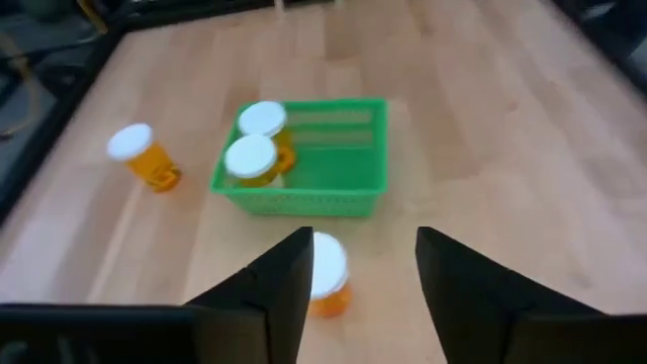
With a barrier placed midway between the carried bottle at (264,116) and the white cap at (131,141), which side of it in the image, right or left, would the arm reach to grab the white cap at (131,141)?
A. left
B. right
A
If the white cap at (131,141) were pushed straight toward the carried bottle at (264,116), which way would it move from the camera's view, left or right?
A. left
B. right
B
